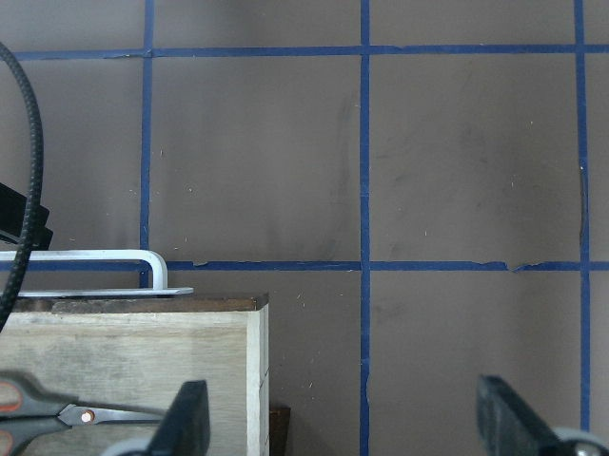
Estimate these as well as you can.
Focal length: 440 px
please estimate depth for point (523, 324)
roughly 47.2 cm
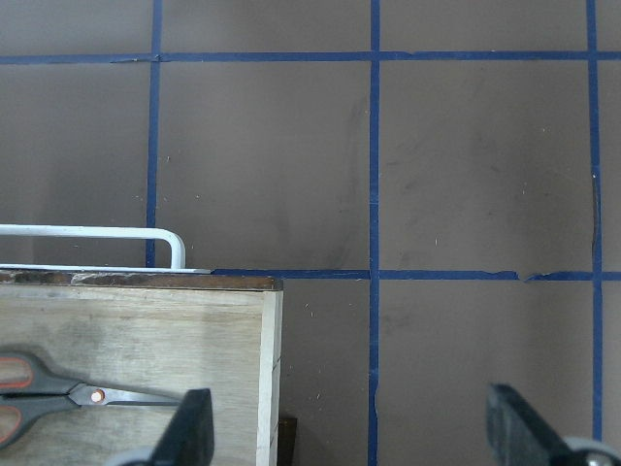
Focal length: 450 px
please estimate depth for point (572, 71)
roughly 48.6 cm
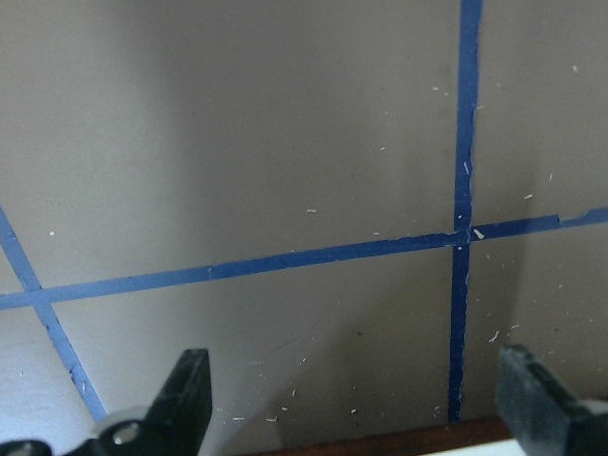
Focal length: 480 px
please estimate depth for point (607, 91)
roughly 23.2 cm
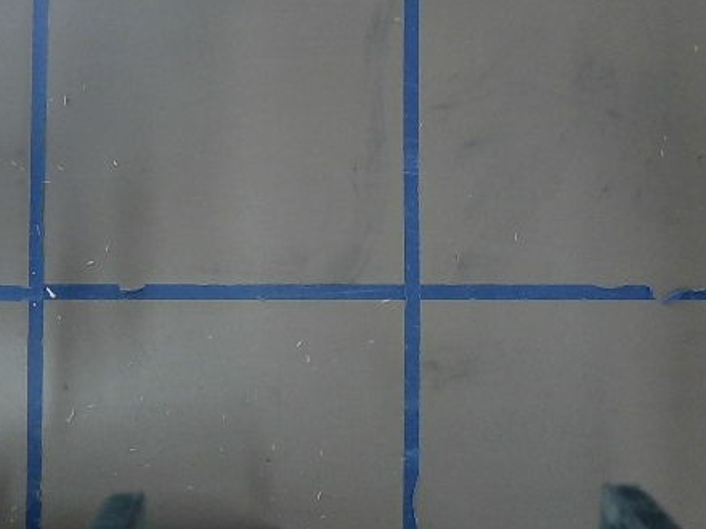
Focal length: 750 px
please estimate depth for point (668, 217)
roughly 48.8 cm
